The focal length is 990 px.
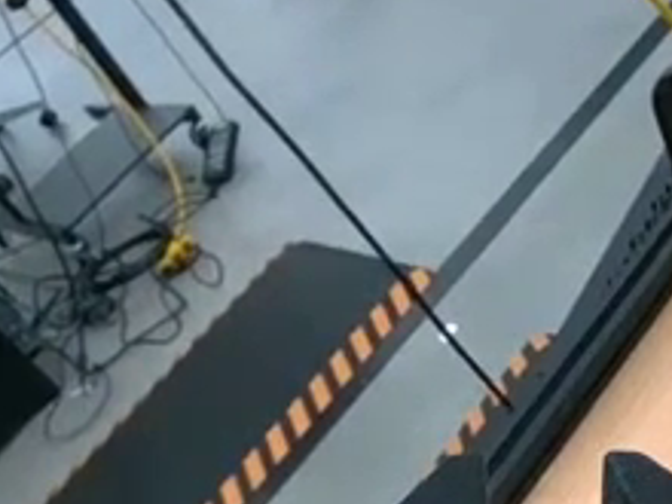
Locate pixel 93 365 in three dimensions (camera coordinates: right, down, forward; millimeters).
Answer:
(-570, 274, 2437)

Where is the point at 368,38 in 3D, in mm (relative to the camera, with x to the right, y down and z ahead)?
(106, -643, 3067)

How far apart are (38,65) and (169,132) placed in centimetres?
76.6

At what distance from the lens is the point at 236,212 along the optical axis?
266.0cm

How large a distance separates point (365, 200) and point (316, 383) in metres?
0.58

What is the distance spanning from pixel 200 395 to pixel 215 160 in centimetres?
96.8

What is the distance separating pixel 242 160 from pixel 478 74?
2.355ft

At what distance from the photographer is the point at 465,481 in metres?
0.09

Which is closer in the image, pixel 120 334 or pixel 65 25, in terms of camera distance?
pixel 120 334

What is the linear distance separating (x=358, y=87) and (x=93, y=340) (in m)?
1.00

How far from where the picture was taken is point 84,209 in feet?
9.48

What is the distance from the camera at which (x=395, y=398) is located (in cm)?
178.7

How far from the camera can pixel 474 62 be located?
2612 mm

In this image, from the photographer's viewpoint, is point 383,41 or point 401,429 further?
point 383,41

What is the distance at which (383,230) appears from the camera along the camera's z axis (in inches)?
87.89

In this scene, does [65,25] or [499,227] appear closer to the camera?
[499,227]

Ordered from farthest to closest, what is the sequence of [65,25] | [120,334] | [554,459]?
[65,25] → [120,334] → [554,459]

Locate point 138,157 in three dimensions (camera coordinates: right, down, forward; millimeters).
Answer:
(-556, -267, 2982)

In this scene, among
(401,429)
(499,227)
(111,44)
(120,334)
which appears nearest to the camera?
(401,429)

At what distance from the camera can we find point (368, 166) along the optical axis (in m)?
2.50

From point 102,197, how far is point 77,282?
334 mm

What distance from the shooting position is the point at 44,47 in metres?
3.57

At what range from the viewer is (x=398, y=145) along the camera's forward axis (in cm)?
249.9
